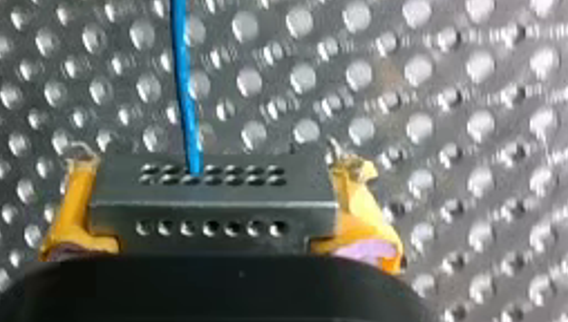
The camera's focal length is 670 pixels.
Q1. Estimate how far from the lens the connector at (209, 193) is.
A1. 116 mm

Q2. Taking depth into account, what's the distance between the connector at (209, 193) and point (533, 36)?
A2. 158 mm

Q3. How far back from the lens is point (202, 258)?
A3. 87 mm

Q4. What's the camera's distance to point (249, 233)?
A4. 115 mm

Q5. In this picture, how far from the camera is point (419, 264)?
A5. 260 mm

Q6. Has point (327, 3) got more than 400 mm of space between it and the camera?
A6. nope

